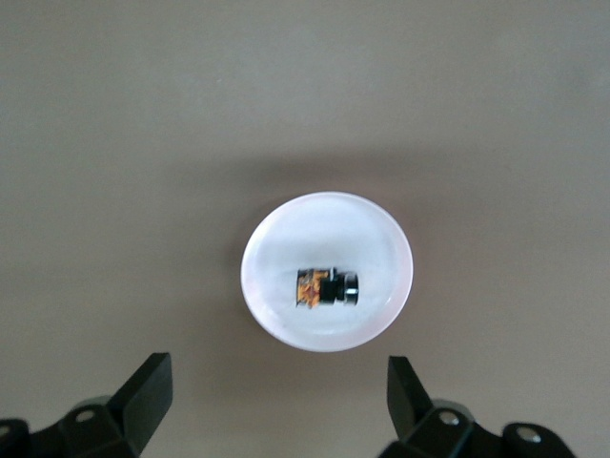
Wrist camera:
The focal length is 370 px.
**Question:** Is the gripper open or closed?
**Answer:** It's open.

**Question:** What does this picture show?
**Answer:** A small black and orange object sits on a round white plate on a plain grayish-beige surface, with two dark gripper fingers at the bottom of the view.

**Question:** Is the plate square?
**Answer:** No, it's round.

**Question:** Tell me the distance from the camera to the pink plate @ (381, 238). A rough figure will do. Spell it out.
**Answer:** Sixteen inches

